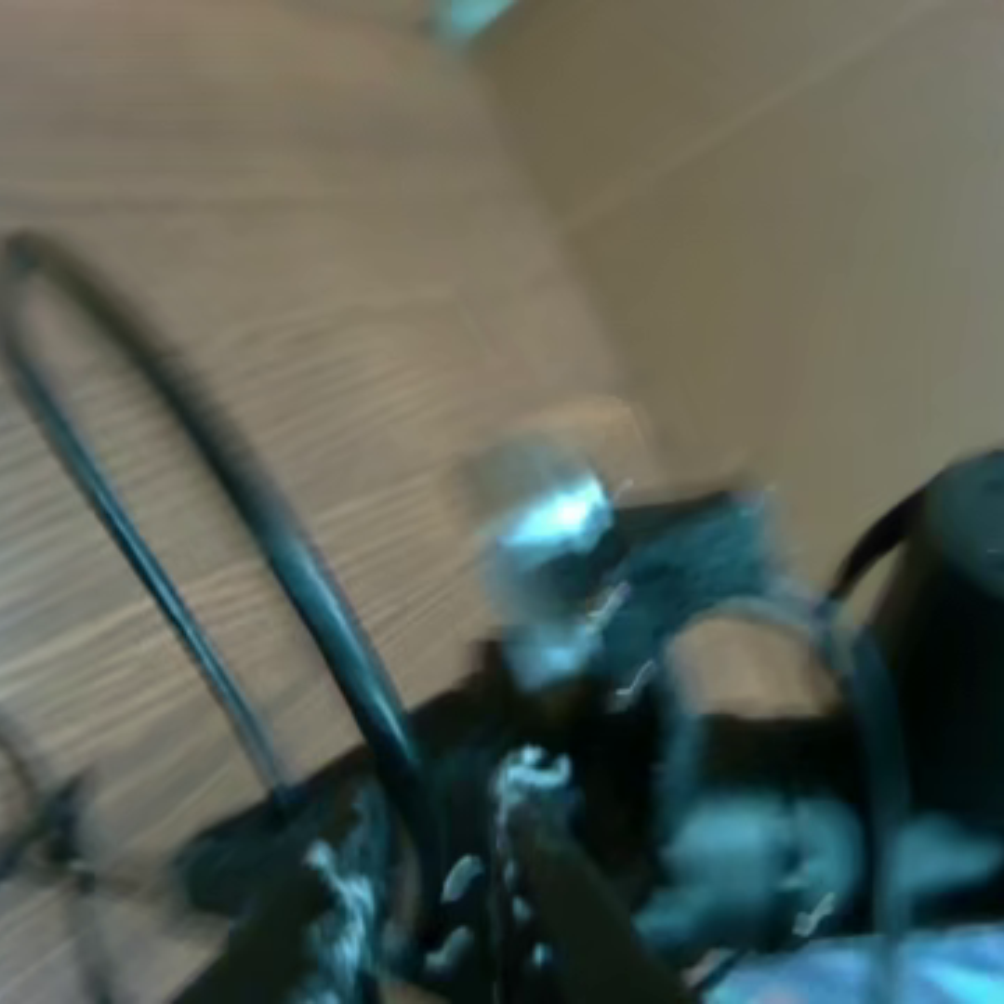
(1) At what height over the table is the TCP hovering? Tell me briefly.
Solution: The tips are 31 centimetres up.
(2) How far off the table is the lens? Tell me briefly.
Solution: The camera is at 38 centimetres.
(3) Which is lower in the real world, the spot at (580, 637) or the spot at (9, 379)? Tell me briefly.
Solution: The spot at (9, 379) is lower.
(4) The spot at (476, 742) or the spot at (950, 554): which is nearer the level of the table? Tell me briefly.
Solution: It's the spot at (476, 742).
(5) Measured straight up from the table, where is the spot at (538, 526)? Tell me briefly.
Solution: It's 29 centimetres up.
